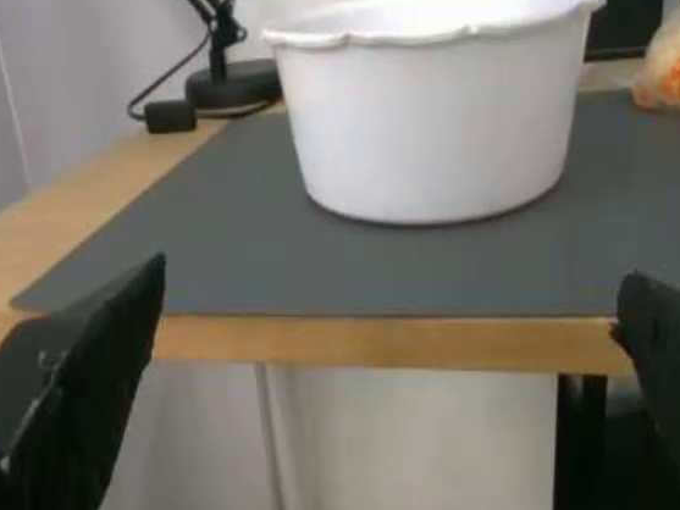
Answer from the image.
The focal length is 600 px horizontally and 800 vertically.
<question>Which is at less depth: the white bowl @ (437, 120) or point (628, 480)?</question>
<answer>The white bowl @ (437, 120)</answer>
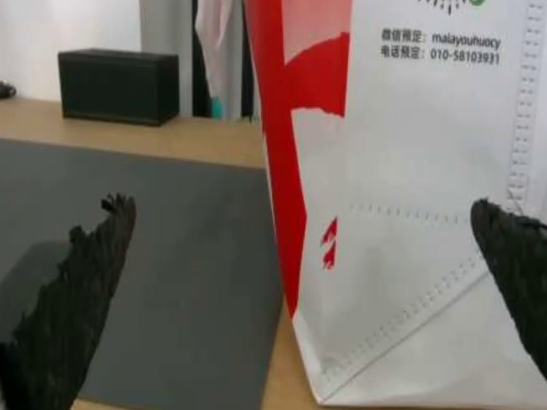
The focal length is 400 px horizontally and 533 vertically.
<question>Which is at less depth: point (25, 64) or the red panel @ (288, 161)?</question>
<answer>The red panel @ (288, 161)</answer>
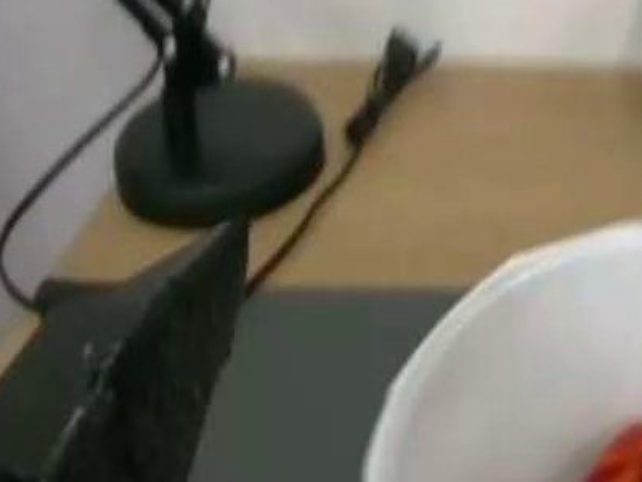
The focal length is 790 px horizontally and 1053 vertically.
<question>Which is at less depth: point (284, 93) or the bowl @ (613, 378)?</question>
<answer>The bowl @ (613, 378)</answer>
